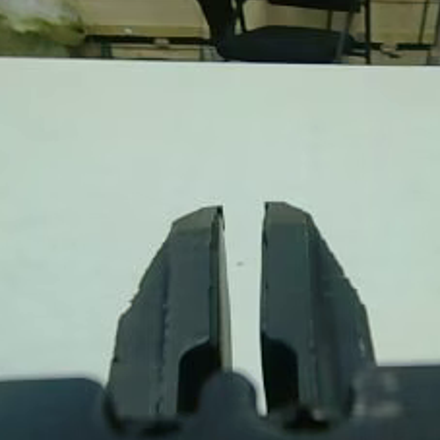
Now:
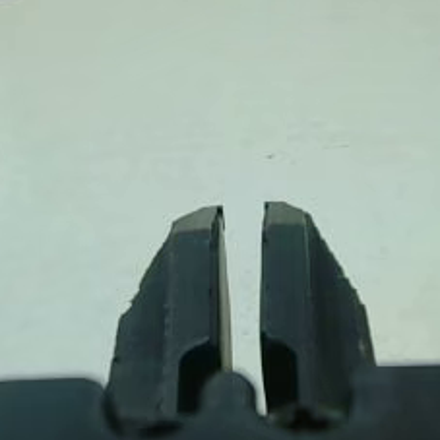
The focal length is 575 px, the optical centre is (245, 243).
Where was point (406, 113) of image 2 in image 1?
[378, 233]
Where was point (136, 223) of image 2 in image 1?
[102, 321]
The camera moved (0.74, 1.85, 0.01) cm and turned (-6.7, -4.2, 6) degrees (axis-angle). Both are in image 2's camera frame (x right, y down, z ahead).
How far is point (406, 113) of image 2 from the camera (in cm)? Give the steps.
Match in image 1: (378, 233)
Lens distortion: small
Without the rotation = (378, 233) rotated by (6.7, 4.2, -6) degrees = (419, 148)
Disparity in y = 148 - 113 = 35 px
Pixels from centre = 148 - 243 = -95 px
Depth = (focal length · move down - pixels from centre · move ahead) / disparity = (575 · 1.85 - (-95) · 0.01) / 35 = (1063.75 - (-0.95)) / 35 = 1064.7 / 35 = 30.4 cm
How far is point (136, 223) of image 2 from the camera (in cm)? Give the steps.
Match in image 1: (102, 321)
Lens distortion: small
Without the rotation = (102, 321) rotated by (6.7, 4.2, -6) degrees = (152, 265)
Disparity in y = 265 - 223 = 42 px
Pixels from centre = 265 - 243 = 22 px
Depth = (focal length · move down - pixels from centre · move ahead) / disparity = (575 · 1.85 - 22 · 0.01) / 42 = (1063.75 - 0.22) / 42 = 1063.53 / 42 = 25.3 cm
